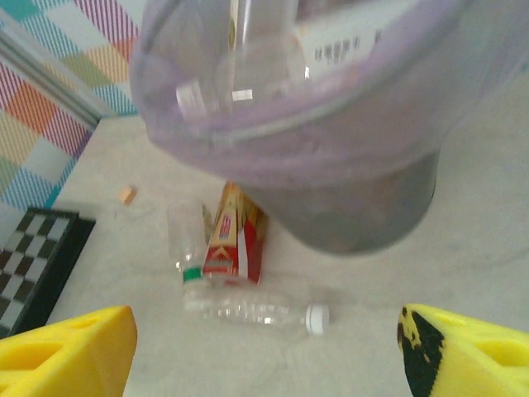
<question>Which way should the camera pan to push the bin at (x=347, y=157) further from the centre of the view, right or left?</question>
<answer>left</answer>
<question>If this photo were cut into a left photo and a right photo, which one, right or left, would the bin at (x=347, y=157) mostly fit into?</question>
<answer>right</answer>
